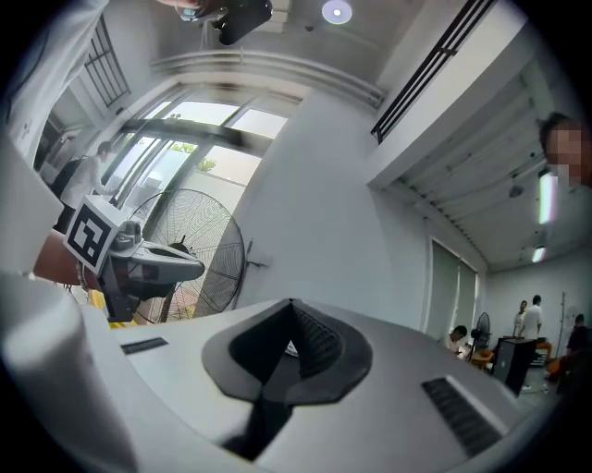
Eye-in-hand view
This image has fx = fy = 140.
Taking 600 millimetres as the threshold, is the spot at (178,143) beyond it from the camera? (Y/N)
Y
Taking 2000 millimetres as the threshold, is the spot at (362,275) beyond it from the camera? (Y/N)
N
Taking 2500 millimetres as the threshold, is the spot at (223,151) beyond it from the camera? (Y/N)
N
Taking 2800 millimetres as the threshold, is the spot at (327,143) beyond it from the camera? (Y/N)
N
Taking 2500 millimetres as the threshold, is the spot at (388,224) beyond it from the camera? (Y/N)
N
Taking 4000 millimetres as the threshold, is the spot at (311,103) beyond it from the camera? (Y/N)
N
